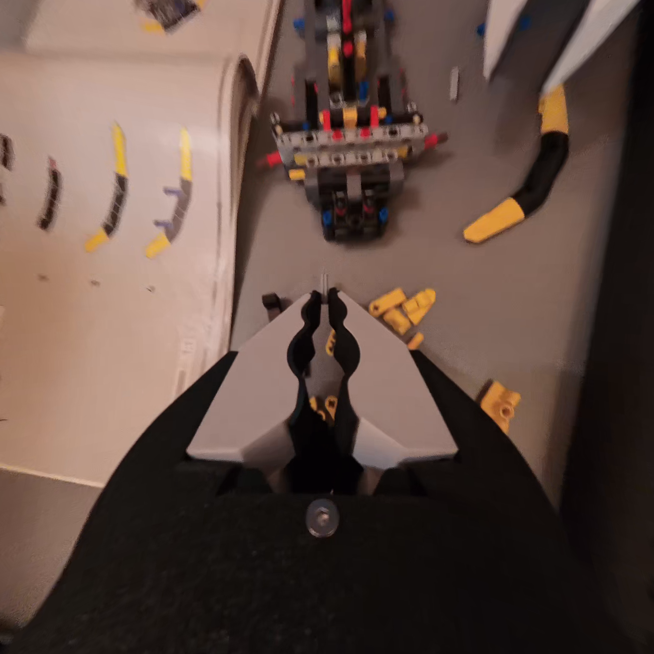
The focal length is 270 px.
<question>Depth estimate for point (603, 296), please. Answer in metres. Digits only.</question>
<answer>0.156</answer>
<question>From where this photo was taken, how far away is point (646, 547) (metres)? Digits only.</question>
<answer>0.124</answer>
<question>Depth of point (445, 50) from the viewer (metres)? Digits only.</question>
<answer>0.194</answer>
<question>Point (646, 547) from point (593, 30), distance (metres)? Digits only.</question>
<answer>0.225</answer>
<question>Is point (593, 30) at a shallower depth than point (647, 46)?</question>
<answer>Yep.</answer>
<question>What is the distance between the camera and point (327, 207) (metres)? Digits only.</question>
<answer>0.167</answer>
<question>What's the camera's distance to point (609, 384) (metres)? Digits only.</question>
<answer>0.142</answer>
